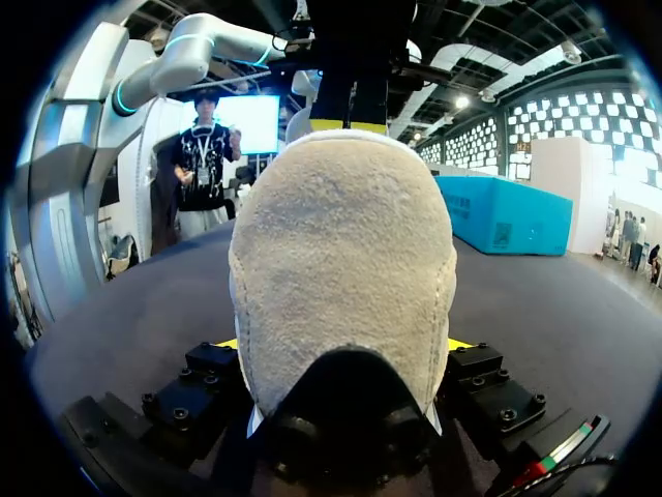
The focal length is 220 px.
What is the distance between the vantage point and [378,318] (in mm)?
53

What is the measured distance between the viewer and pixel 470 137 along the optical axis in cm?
530.3

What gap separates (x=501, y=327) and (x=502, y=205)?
26.3 cm

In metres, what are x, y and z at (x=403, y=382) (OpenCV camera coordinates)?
(0.016, 0.034, 0.050)

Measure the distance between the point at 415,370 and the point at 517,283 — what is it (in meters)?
0.277

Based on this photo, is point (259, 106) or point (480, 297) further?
point (259, 106)

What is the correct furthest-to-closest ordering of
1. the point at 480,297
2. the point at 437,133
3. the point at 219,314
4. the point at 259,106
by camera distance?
the point at 437,133 → the point at 259,106 → the point at 480,297 → the point at 219,314

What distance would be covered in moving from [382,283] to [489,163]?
699.1cm

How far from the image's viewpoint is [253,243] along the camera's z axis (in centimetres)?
5.8

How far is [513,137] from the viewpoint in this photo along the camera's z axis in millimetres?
4004

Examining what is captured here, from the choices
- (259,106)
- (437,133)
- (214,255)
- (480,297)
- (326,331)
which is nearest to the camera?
(326,331)

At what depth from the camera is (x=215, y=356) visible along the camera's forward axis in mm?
67

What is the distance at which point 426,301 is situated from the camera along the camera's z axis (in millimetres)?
57

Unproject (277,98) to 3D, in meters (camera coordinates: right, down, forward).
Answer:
(-0.683, -1.571, 1.714)

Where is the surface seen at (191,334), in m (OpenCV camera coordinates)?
(-0.127, 0.067, 0.139)

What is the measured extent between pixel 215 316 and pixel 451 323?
21.0 cm

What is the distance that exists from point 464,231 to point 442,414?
1.411 feet

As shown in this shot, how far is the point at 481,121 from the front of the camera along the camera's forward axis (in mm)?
4774

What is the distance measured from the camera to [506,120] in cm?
399.3

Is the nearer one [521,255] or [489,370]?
[489,370]

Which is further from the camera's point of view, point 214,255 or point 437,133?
point 437,133

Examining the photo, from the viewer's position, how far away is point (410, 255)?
5.6 centimetres

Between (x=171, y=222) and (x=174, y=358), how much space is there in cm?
275.1
